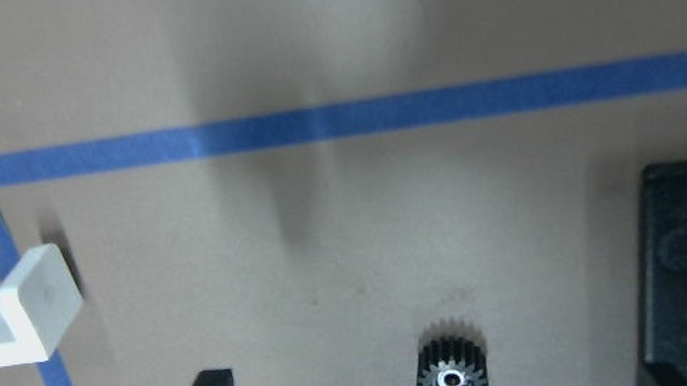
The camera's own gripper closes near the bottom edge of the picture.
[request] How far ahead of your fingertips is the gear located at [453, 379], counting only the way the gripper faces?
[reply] 3.7 cm
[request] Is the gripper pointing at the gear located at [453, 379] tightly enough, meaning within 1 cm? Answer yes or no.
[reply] No
